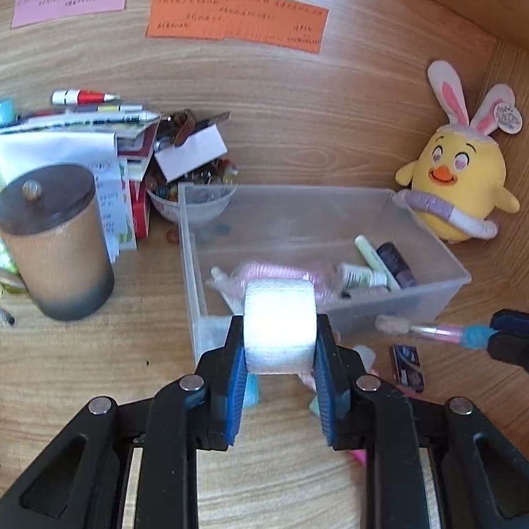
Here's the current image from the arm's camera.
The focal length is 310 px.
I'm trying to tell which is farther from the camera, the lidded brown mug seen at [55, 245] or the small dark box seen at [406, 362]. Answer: the small dark box
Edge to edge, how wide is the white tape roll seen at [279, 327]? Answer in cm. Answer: approx. 2.6cm
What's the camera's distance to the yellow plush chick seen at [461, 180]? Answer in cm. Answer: approx. 36.4cm
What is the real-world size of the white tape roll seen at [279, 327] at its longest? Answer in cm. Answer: approx. 3.7cm
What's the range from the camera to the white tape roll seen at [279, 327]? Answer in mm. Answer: approx. 105mm
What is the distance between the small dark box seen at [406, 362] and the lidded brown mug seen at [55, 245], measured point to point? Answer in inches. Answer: approx. 12.1in
